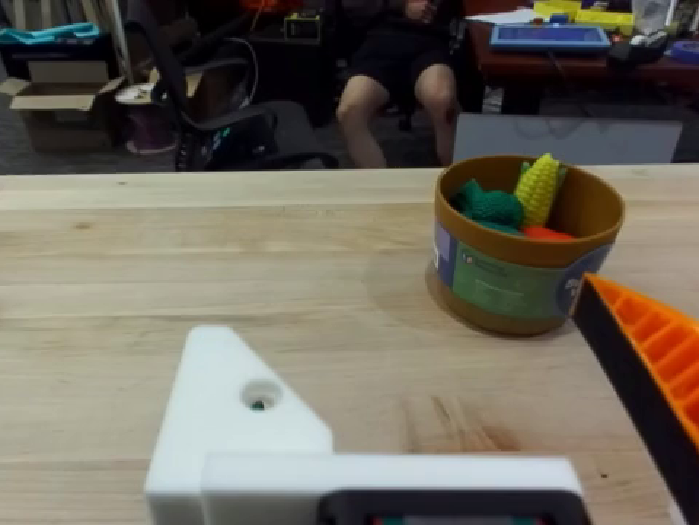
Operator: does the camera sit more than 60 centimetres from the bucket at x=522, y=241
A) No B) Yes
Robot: A) No
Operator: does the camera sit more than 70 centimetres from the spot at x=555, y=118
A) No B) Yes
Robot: B) Yes
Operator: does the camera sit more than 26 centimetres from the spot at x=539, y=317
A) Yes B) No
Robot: A) Yes
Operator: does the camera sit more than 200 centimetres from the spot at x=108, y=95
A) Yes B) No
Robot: A) Yes
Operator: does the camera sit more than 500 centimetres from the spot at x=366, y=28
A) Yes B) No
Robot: B) No
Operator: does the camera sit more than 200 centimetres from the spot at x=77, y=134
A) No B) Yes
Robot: B) Yes
